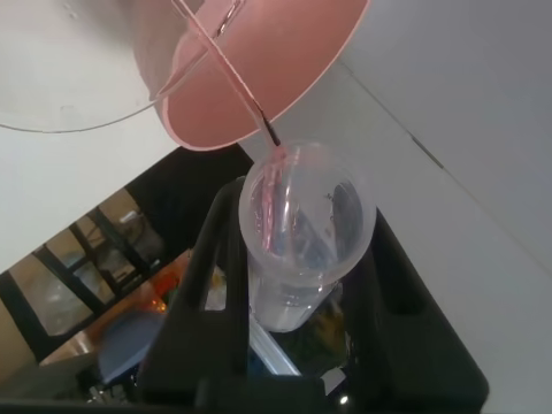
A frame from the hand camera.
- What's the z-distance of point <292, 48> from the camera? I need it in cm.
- 26.7 centimetres
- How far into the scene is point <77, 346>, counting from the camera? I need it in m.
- 0.780 metres
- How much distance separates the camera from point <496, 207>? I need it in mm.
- 370 millimetres
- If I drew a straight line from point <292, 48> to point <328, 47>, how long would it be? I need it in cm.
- 2.5 centimetres
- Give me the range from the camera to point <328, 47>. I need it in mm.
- 261 millimetres
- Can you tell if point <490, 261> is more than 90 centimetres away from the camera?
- no
